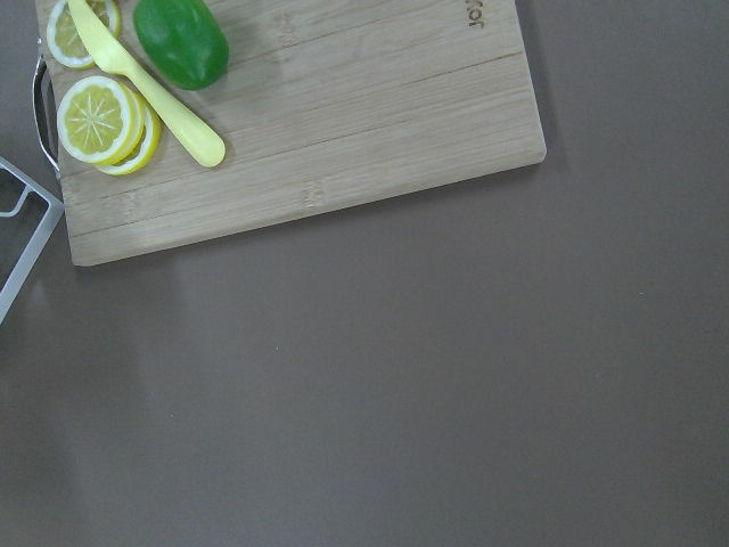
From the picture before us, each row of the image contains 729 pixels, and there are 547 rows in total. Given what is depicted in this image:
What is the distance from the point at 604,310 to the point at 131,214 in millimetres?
315

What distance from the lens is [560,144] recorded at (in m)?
0.322

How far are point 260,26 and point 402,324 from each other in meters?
0.216

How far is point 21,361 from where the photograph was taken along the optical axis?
401 millimetres

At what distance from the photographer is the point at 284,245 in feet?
1.176

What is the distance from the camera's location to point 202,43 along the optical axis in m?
0.319

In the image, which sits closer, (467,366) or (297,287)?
(467,366)

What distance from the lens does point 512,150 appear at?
314mm

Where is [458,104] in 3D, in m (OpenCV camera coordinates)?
(0.057, -0.104, 0.321)

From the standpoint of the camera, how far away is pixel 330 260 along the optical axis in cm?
35.1

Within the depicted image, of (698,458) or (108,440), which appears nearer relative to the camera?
(698,458)

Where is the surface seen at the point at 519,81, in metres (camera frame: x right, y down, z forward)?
(0.092, -0.116, 0.314)

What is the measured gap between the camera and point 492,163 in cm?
31.7

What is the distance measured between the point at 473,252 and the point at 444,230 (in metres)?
0.023

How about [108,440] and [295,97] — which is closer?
[295,97]

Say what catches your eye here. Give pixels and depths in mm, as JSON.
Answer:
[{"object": "yellow knife", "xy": [150, 96], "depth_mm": 353}]

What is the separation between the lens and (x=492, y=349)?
0.328 metres

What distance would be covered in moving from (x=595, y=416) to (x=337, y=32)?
285 mm
